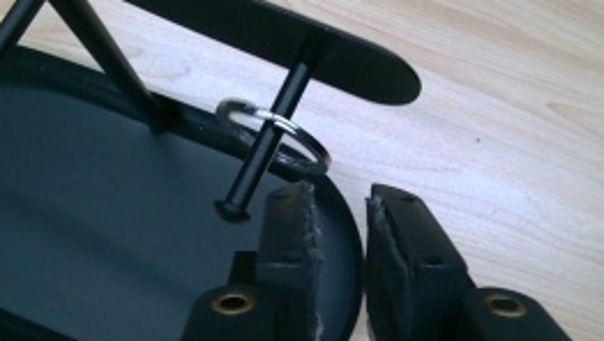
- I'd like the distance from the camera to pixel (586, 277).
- 29.4 cm
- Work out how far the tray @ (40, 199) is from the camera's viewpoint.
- 29.5 cm
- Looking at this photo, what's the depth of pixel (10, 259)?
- 28.6 cm
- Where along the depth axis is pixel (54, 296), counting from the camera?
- 28.2 cm
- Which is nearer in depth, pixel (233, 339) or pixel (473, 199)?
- Pixel (233, 339)
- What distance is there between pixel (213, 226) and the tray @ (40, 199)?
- 10.4 cm
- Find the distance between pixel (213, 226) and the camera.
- 29.3 cm
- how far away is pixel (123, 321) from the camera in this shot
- 27.9 cm
